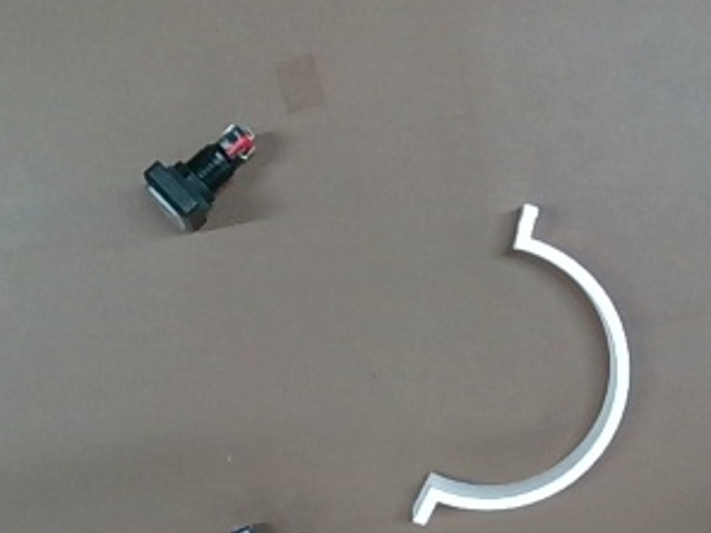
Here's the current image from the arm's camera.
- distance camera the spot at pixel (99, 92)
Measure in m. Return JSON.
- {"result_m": 0.563}
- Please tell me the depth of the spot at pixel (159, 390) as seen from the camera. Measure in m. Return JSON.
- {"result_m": 0.561}
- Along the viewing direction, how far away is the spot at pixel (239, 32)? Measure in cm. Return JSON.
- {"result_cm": 55.5}
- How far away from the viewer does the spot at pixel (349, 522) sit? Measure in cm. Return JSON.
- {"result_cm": 55.1}
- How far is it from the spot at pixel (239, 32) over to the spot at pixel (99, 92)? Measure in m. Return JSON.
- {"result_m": 0.089}
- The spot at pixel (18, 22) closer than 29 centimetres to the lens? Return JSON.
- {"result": false}
